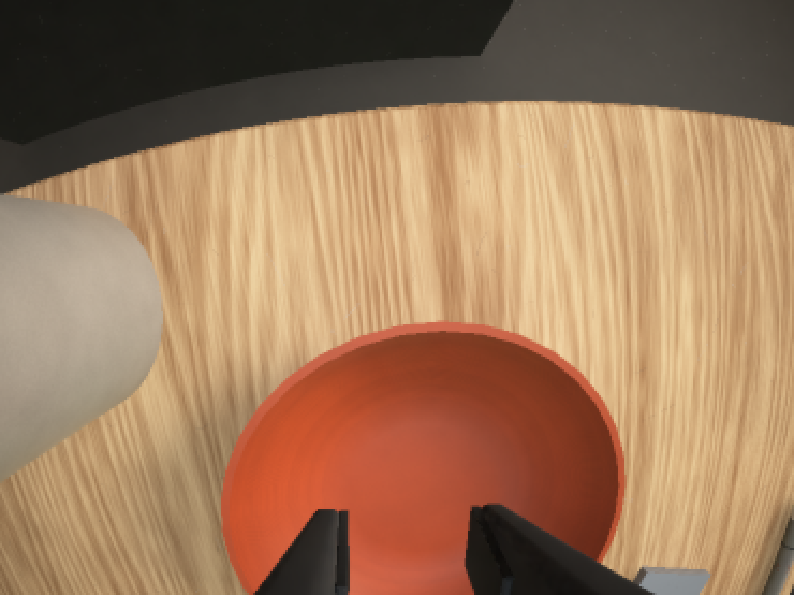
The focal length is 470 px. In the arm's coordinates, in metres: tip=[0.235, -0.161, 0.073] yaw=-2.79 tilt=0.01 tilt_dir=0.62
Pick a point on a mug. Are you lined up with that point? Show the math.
Mug: pixel (3, 325)
Spot straight below the gripper: (385, 397)
Gap right in the picture ~ -0.089 m
Gap up in the picture ~ 0.040 m
Picture right, in the arm's axes = (cos(yaw), sin(yaw)) = (cos(-2.79), sin(-2.79)) = (-0.939, -0.344)
Picture up, in the arm's axes = (-sin(yaw), cos(yaw)) = (0.344, -0.939)
Move = gap right * picture right + gap up * picture up = -0.089 * (-0.939, -0.344) + 0.040 * (0.344, -0.939) = (0.097, -0.007) m
New position = tip + move = (0.235, -0.161) + (0.097, -0.007) = (0.332, -0.168) m
Distance to move = sqrt(0.097**2 + (-0.007)**2) = 0.097 m
Lined up (within 0.02 m)? 0.097 >= 0.02, so no
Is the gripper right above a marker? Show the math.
Marker: pixel (777, 572)
Spot straight below the gripper: (385, 397)
Gap right in the picture ~ 0.265 m
Gap up in the picture ~ -0.134 m
Picture right, in the arm's axes = (cos(yaw), sin(yaw)) = (cos(-2.79), sin(-2.79)) = (-0.939, -0.344)
Picture up, in the arm's axes = (-sin(yaw), cos(yaw)) = (0.344, -0.939)
Move = gap right * picture right + gap up * picture up = 0.265 * (-0.939, -0.344) + (-0.134) * (0.344, -0.939) = (-0.295, 0.035) m
New position = tip + move = (0.235, -0.161) + (-0.295, 0.035) = (-0.060, -0.126) m
Distance to move = sqrt((-0.295)**2 + 0.035**2) = 0.297 m
Lined up (within 0.02 m)? 0.297 >= 0.02, so no
